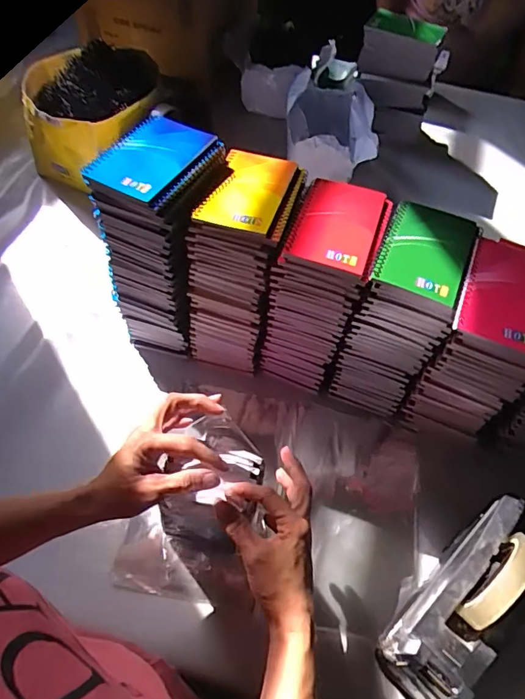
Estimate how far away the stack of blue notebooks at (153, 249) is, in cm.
61.5
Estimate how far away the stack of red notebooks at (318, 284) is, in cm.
60.4
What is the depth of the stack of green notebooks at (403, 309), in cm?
58.5
